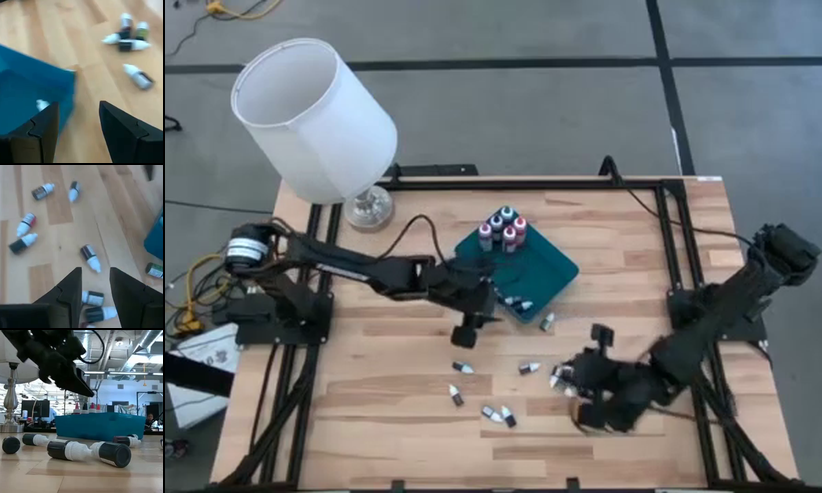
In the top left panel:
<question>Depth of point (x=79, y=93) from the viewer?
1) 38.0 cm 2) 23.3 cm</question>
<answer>2) 23.3 cm</answer>
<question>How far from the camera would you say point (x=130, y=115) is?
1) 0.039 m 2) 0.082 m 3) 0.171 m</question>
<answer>2) 0.082 m</answer>
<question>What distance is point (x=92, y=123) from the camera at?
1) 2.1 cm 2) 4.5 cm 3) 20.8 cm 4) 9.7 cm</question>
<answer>3) 20.8 cm</answer>
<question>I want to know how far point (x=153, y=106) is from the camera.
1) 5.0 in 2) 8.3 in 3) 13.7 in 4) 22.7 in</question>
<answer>2) 8.3 in</answer>
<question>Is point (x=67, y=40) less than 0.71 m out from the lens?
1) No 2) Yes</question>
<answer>2) Yes</answer>
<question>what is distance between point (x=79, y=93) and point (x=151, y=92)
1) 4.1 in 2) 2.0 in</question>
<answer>1) 4.1 in</answer>
